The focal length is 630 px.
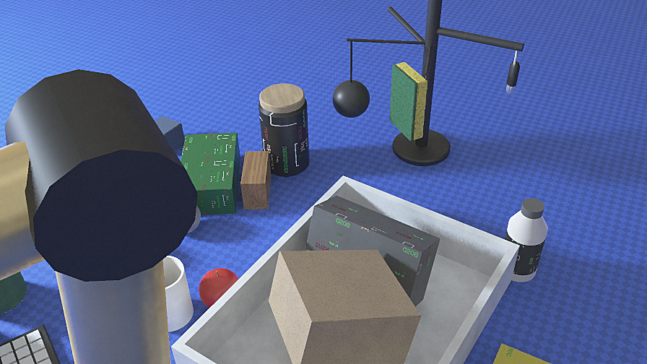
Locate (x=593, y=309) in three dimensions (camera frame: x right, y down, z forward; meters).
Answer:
(0.388, 0.183, 0.914)

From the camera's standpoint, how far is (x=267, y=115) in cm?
108.1

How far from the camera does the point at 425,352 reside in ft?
2.819

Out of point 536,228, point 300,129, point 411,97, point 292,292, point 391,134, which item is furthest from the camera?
point 391,134

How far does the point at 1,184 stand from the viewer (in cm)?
29.7

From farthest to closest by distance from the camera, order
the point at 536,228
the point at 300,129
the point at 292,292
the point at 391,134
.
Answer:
the point at 391,134 > the point at 300,129 > the point at 536,228 > the point at 292,292

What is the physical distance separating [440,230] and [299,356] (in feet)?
1.098

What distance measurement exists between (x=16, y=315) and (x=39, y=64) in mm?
785

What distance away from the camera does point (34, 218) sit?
283 mm

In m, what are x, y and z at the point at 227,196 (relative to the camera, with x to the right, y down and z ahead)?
(-0.161, 0.025, 1.063)

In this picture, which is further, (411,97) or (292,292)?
(411,97)

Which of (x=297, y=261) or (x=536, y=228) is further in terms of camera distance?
(x=536, y=228)

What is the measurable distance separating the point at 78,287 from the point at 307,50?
49.28 inches

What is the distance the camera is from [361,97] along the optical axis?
43.21 inches

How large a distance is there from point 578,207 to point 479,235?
26.0 cm

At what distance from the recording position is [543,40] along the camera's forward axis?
1.555 metres

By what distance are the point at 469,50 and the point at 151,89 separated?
0.749m

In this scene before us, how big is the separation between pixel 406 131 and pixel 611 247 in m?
0.375

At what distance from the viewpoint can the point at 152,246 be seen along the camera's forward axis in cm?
32.7

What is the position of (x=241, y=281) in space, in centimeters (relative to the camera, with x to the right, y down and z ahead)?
(-11.2, 13.6, 87.0)

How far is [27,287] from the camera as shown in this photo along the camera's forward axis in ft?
3.151

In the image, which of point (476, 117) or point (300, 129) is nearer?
point (300, 129)

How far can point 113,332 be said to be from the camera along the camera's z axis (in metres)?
0.366
